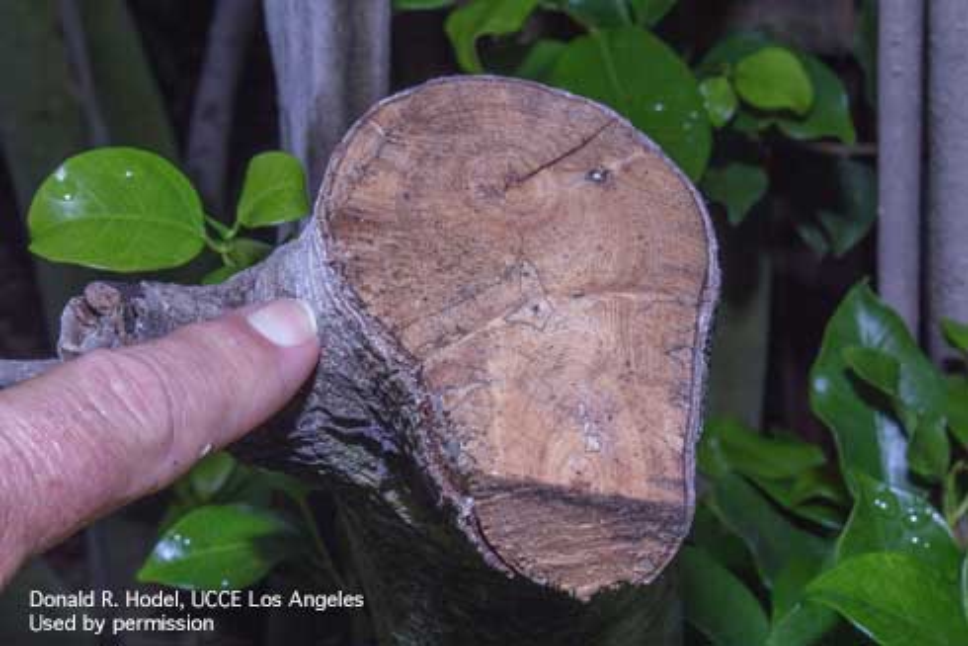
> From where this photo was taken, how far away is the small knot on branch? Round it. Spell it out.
thirty-five centimetres
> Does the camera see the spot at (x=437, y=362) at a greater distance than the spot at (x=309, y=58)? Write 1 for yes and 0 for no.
0
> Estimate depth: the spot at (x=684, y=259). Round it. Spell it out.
thirty-four centimetres
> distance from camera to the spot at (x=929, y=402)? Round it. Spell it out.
forty-nine centimetres
